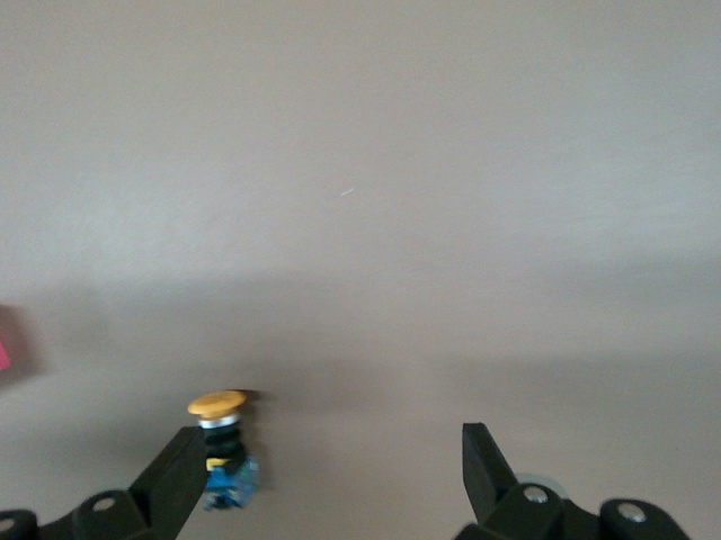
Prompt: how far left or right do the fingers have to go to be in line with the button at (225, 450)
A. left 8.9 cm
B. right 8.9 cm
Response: A. left 8.9 cm

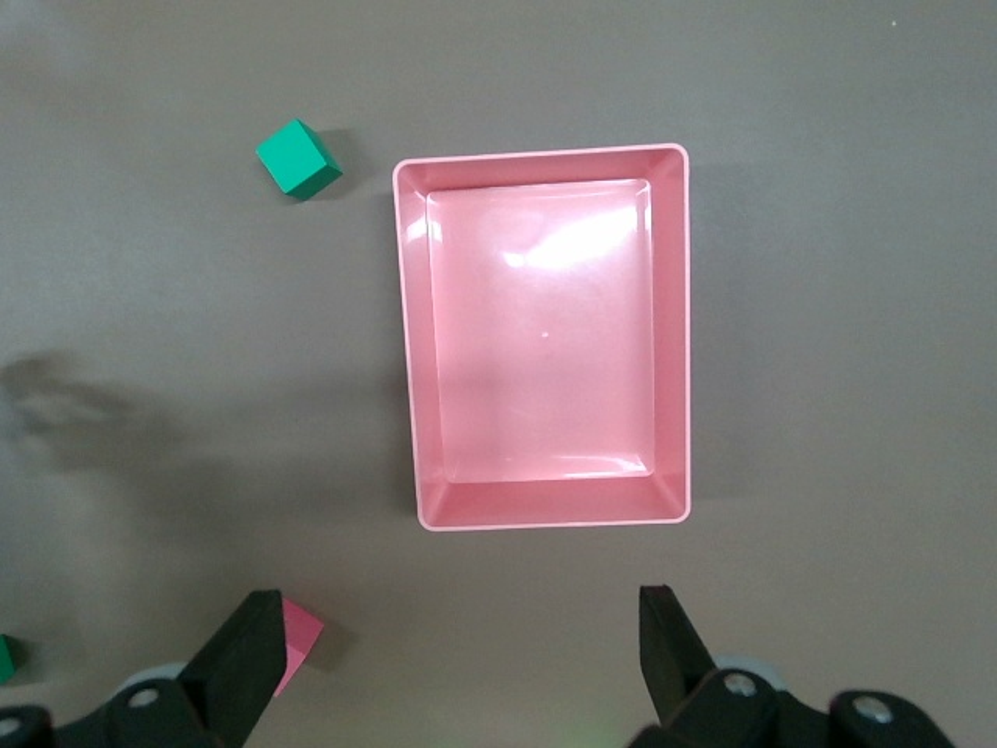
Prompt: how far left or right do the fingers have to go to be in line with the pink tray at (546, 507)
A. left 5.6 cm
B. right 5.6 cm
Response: B. right 5.6 cm

